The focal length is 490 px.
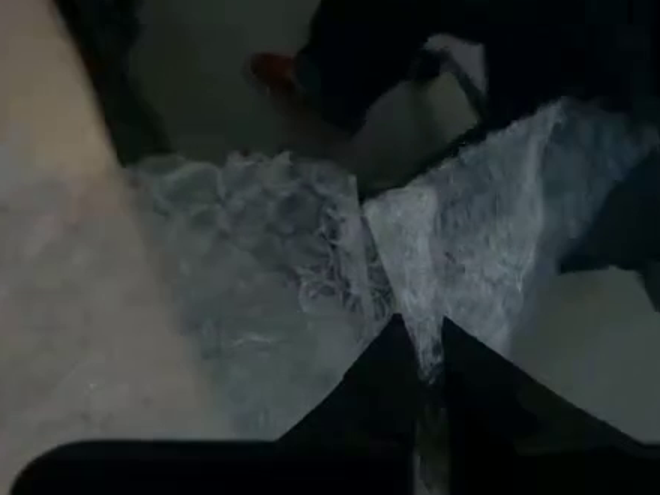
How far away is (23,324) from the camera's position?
0.24 m

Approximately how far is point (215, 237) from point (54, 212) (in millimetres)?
78

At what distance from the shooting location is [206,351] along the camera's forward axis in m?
0.25

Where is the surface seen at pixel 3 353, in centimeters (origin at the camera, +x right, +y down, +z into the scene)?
(-14.9, 4.9, 23.5)

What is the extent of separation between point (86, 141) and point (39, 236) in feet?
0.18

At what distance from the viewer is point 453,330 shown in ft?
0.30

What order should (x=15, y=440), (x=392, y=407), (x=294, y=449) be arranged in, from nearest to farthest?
(x=294, y=449) < (x=392, y=407) < (x=15, y=440)

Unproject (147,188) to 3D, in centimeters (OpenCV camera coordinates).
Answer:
(-9.6, -3.1, 26.6)

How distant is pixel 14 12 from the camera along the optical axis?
271mm

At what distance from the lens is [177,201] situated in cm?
26.6

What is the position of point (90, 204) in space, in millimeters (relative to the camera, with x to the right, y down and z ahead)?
(-122, -22, 259)

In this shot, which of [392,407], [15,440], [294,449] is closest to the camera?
[294,449]

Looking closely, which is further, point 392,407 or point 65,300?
point 65,300

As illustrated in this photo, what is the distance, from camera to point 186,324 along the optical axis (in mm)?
256

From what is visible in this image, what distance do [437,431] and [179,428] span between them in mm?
190

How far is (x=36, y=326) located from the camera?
0.790 ft

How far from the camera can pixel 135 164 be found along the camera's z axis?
0.27 metres

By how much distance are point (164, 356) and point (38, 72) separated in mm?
163

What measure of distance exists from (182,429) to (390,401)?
0.21 meters

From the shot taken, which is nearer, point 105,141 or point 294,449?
point 294,449

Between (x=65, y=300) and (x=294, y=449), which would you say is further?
(x=65, y=300)

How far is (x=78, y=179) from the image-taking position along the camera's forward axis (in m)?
0.26

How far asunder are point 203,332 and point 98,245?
68mm
